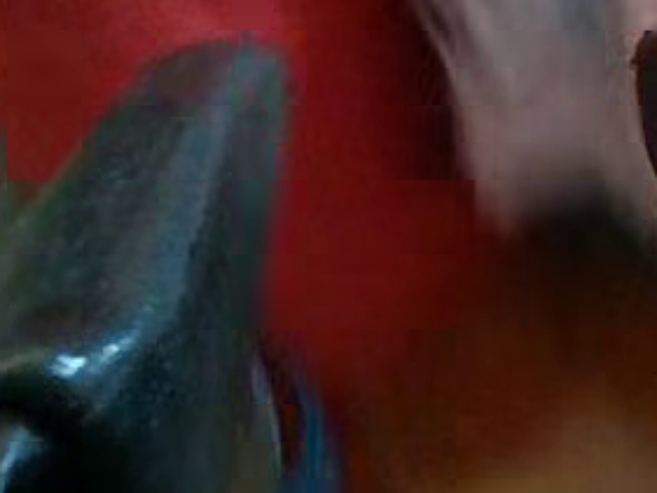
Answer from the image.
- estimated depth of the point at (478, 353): 861 mm.
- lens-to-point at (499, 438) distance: 847 mm.
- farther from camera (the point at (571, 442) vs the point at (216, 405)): The point at (571, 442).
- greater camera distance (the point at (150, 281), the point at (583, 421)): The point at (583, 421).
